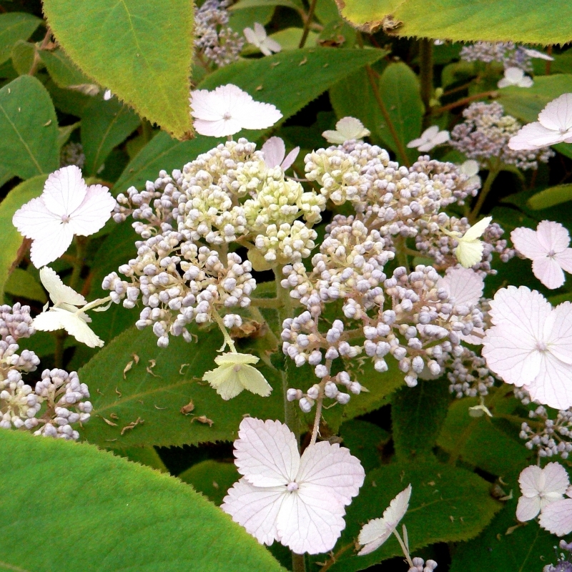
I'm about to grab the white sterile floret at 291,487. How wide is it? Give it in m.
0.035 m.
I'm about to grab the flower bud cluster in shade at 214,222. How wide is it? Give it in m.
0.055 m.
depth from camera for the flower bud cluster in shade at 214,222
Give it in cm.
24.4 cm.
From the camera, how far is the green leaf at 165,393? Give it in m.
0.279 m.
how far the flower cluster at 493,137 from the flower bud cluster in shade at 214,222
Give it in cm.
16.2 cm.
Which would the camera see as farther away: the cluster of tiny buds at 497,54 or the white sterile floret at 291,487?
The cluster of tiny buds.
